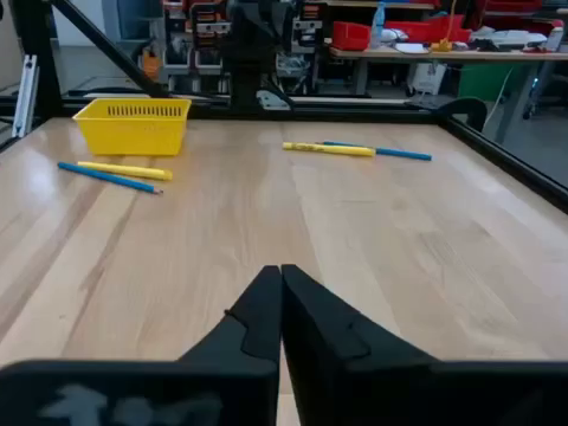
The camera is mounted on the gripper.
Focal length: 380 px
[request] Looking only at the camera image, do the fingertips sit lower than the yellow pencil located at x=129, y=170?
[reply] Yes.
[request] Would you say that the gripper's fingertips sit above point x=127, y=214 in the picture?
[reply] No.
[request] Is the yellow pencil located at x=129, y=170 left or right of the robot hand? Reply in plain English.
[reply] To grasp the yellow pencil located at x=129, y=170, the jaws have to slide left.
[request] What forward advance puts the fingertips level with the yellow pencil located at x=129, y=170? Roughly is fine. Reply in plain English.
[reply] The forward offset of the yellow pencil located at x=129, y=170 from the gripper's fingertips along the tool axis is 15in.
